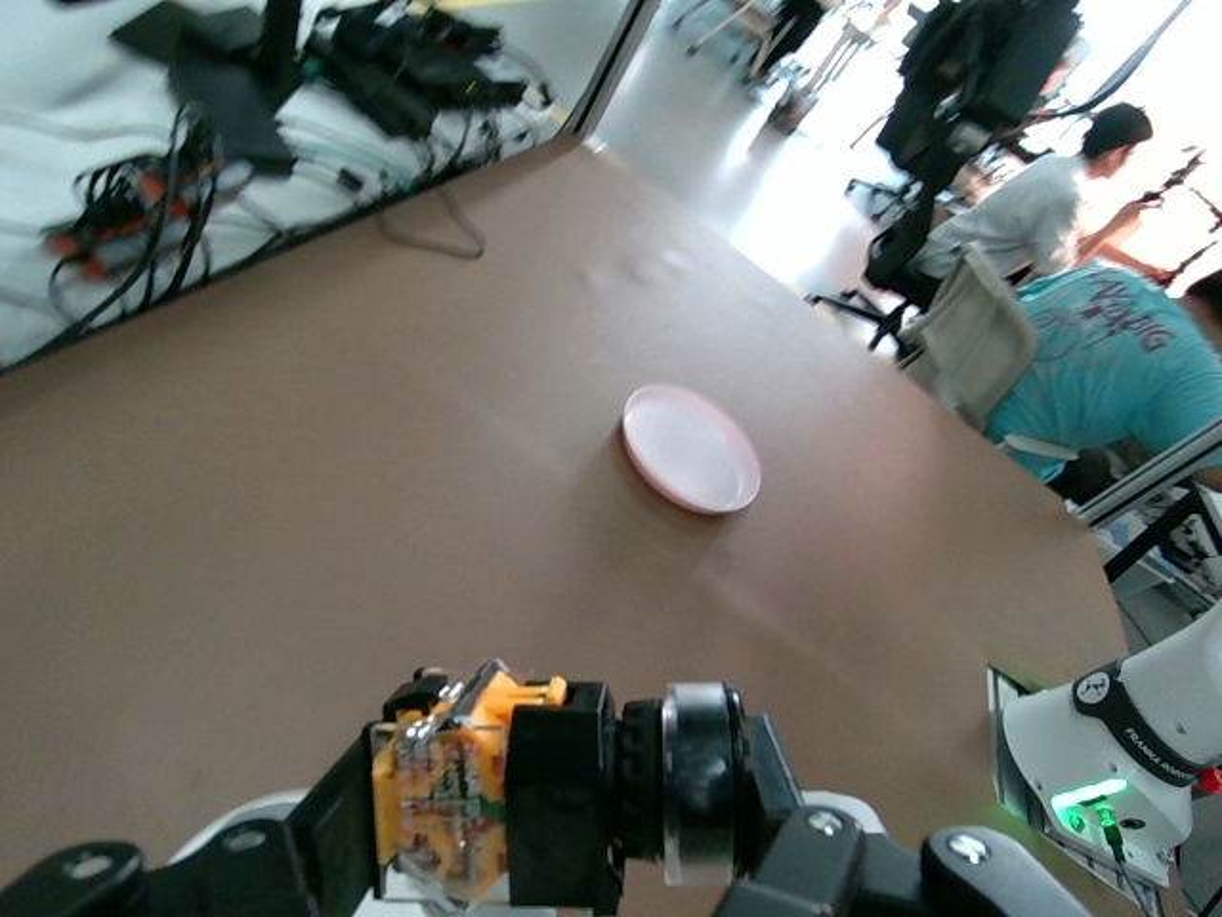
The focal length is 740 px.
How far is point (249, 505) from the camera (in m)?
0.562
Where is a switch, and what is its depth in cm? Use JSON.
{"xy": [445, 795], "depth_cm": 12.7}
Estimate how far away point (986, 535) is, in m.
1.120
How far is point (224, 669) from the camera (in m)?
0.482
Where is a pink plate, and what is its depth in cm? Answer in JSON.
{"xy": [690, 451], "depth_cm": 86.2}
